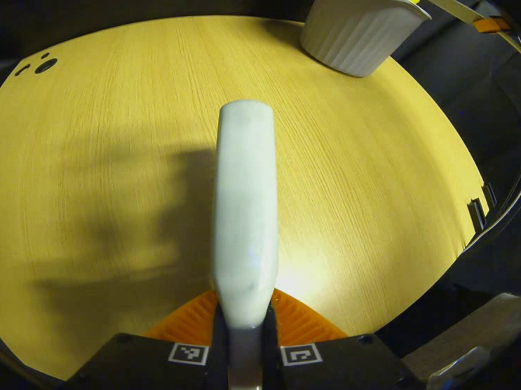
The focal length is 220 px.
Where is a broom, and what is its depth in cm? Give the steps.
Pixel: (245, 212)
Edge pixels: (212, 267), (278, 267)
Size in pixels = 278 − 212 = 66 px
Actual size ≈ 3.0 cm
Distance from the camera = focal length × actual size ÷ size in pixels = 220 × 3.0 ÷ 66 = 10.0 cm
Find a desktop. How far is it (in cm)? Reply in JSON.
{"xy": [88, 177], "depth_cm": 19.3}
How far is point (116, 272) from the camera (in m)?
0.170
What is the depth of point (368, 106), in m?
0.308
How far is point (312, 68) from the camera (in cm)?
31.2
